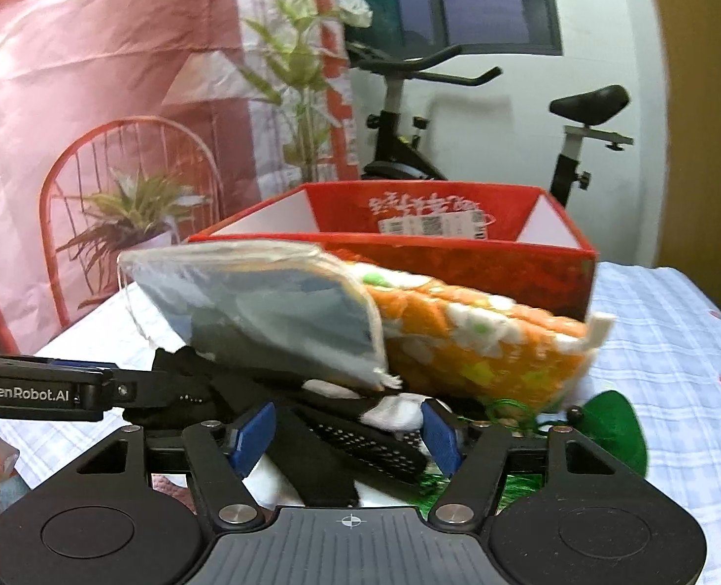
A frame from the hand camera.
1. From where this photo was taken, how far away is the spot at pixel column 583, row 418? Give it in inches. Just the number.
7.0
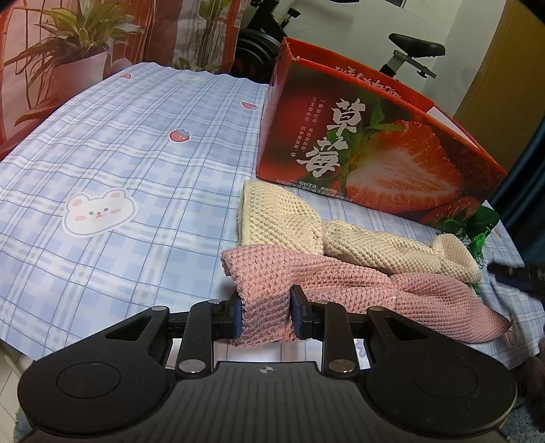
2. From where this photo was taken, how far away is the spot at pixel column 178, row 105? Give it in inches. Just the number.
13.3
